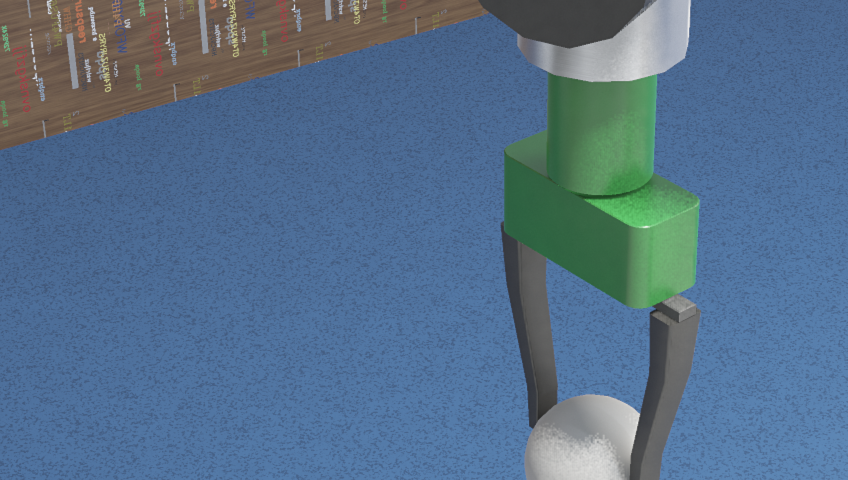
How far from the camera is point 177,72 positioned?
3.846 m

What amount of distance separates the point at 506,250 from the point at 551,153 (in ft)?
0.302

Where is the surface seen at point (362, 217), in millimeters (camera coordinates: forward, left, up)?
(3502, 98, 36)

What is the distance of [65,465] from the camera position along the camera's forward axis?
116.10 inches

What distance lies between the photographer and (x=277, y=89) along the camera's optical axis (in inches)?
153.53

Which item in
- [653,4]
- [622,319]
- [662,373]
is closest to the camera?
[653,4]

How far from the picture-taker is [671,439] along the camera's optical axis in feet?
9.733

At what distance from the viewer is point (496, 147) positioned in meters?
3.693

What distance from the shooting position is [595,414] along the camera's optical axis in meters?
1.062

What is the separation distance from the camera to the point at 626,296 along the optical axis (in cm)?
98.1

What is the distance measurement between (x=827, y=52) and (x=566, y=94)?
3.100m

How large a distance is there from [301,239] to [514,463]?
675 millimetres

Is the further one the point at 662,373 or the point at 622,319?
the point at 622,319

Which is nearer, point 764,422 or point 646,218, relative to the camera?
point 646,218

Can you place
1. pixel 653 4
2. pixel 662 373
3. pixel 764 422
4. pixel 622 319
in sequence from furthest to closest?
pixel 622 319
pixel 764 422
pixel 662 373
pixel 653 4

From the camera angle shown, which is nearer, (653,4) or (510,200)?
(653,4)

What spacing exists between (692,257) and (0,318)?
7.888ft

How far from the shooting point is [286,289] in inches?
130.72

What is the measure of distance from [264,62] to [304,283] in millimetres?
718

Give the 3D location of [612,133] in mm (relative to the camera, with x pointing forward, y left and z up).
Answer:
(962, -82, 47)

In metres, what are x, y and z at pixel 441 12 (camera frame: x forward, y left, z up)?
(4.092, -0.033, 0.423)

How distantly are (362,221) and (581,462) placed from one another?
8.036 ft

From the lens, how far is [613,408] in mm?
1068
